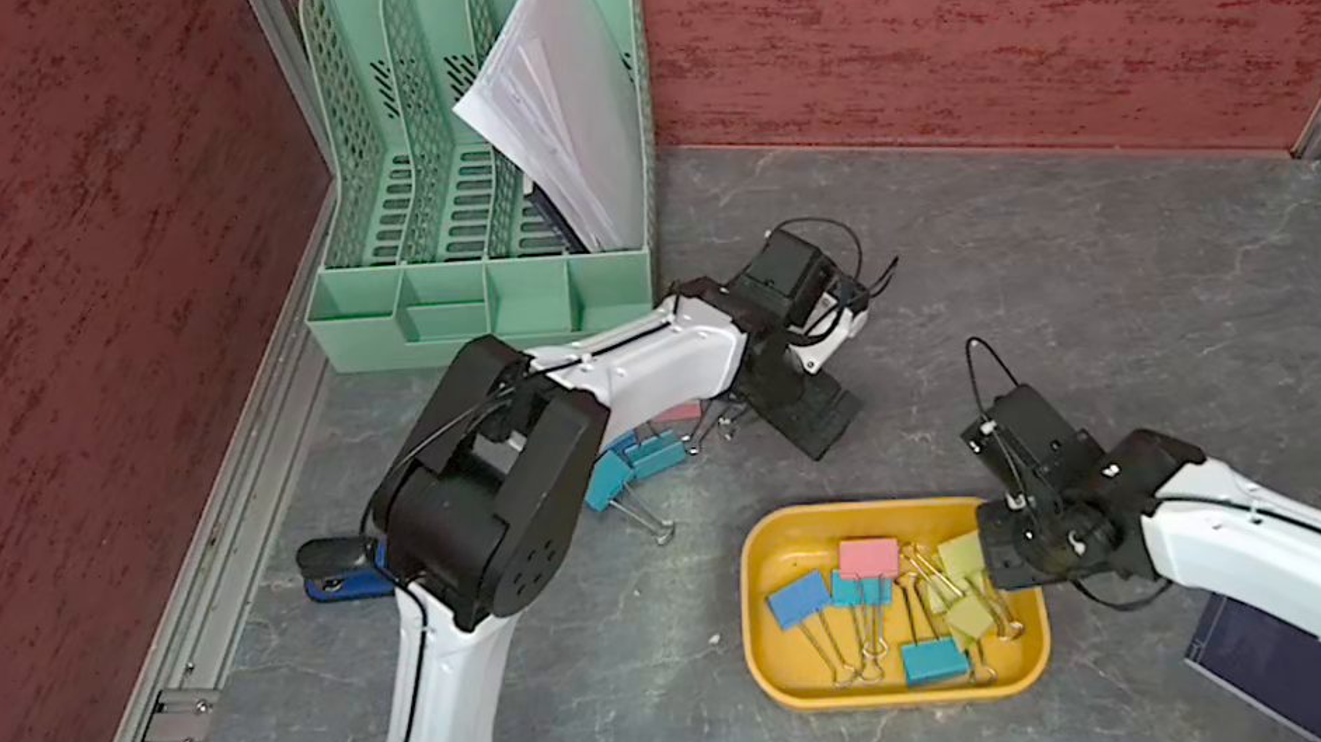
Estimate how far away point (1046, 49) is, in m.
1.153
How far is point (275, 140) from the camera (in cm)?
112.9
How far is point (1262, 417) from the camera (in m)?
1.012
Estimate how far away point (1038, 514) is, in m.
0.721
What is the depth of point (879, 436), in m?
0.992
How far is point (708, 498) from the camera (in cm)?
95.1
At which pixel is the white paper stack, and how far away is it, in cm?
(557, 90), 95.7 cm
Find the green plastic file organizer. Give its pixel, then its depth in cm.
(435, 226), 113.4 cm
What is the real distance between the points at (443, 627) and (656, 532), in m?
0.379
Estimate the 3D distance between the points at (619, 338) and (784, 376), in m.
0.244
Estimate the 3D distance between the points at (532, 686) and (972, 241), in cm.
64.1
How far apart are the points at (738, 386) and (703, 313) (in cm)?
6.0
